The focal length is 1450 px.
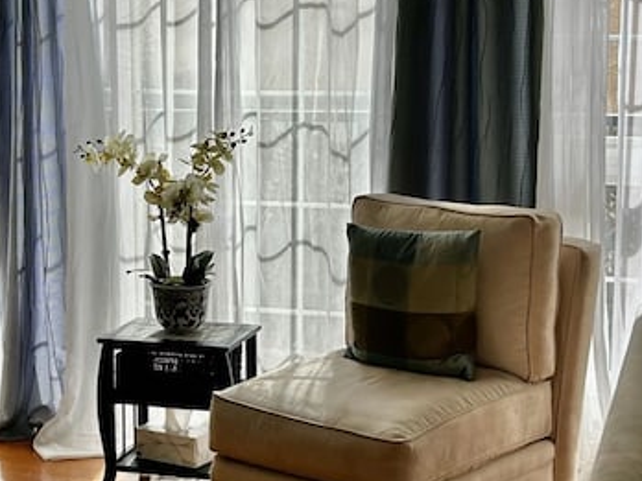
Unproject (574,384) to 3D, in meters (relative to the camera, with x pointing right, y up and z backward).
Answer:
(0.73, -0.41, -4.20)

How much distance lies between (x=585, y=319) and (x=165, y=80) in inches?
66.6

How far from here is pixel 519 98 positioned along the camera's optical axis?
15.2 ft

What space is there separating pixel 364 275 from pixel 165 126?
120cm

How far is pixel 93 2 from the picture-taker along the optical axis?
4.97 meters

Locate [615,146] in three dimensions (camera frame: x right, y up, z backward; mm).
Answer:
(922, 294, -4632)

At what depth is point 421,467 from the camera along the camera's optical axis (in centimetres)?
361

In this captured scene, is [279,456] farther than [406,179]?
No

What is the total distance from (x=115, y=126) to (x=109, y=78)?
166 mm

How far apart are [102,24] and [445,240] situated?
1.61m

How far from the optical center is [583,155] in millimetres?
4606

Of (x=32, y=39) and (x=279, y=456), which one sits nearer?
(x=279, y=456)

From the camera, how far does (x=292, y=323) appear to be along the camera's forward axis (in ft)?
16.3

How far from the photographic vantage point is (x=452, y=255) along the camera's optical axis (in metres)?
4.05

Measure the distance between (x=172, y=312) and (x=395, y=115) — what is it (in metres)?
0.97

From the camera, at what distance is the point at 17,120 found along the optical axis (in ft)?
16.6

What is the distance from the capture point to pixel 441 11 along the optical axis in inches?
183

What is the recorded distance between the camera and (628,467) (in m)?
2.26

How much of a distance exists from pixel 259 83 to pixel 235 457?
4.91ft

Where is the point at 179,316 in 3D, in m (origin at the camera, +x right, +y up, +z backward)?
(-0.44, -0.24, -4.52)
